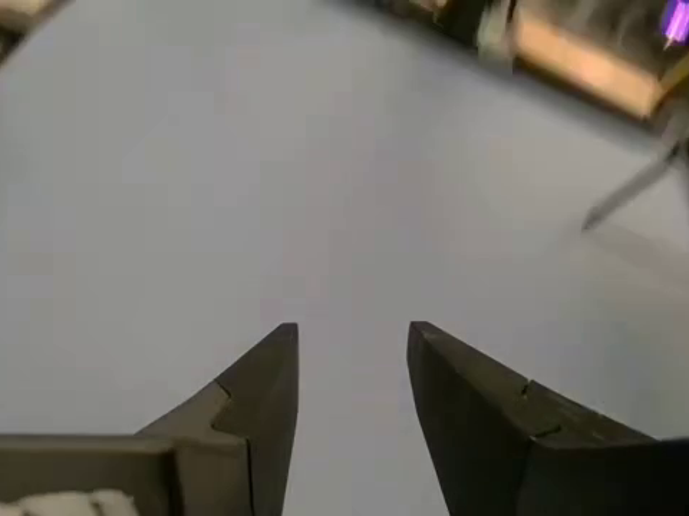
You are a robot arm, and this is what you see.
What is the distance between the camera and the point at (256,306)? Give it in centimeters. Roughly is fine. ~27 centimeters
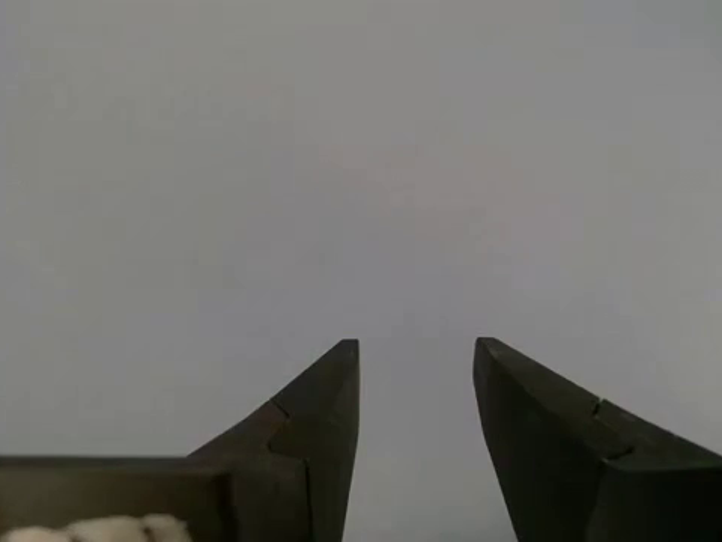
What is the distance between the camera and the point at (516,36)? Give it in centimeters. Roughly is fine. ~16 centimeters
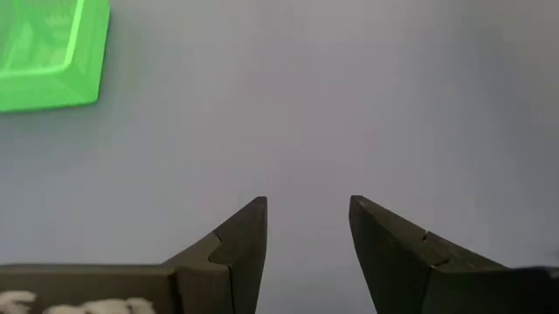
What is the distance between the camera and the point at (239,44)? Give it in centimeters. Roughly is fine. ~28 centimeters
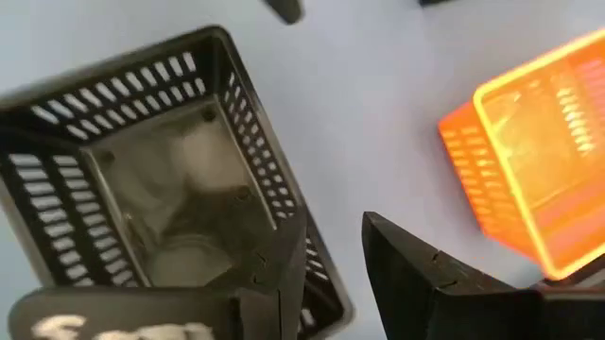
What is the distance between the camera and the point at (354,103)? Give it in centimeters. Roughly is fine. ~19 centimeters
